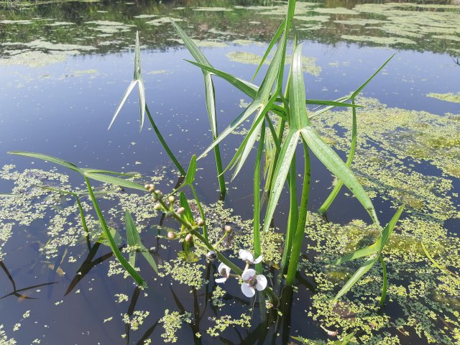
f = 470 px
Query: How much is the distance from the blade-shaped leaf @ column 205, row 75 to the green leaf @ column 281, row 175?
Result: 409 millimeters
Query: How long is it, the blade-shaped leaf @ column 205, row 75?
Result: 265 millimeters
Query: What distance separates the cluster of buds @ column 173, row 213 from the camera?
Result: 616 millimeters
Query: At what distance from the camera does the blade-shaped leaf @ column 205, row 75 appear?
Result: 990 millimeters
